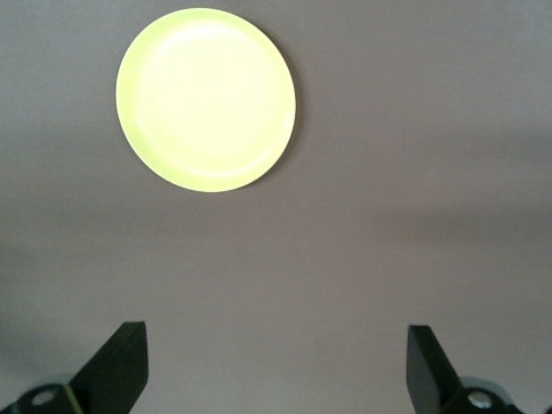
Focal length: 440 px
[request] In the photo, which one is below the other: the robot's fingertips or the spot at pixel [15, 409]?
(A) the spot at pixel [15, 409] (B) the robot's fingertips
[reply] (A) the spot at pixel [15, 409]
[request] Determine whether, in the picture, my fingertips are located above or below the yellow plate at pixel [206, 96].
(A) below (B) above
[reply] (A) below
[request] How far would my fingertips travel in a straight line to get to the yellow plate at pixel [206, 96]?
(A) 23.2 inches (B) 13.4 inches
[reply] (B) 13.4 inches
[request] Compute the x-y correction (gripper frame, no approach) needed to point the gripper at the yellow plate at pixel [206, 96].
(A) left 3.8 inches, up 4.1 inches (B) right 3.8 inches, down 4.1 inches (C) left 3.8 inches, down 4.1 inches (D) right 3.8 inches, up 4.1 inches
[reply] (A) left 3.8 inches, up 4.1 inches
